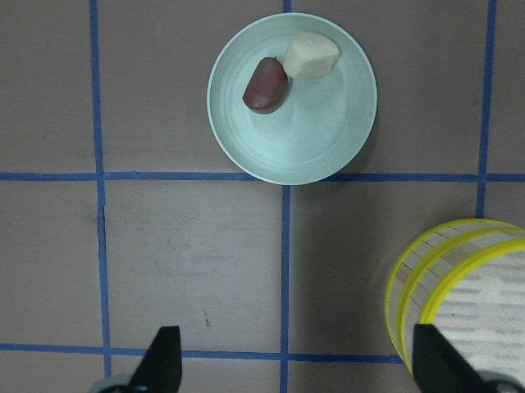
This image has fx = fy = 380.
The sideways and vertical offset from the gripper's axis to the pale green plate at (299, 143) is 3.1 centimeters to the right and 9.1 centimeters up.
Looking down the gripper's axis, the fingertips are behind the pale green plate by 32.4 centimeters.
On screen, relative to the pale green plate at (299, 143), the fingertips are lower.
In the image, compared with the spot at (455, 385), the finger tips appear higher.
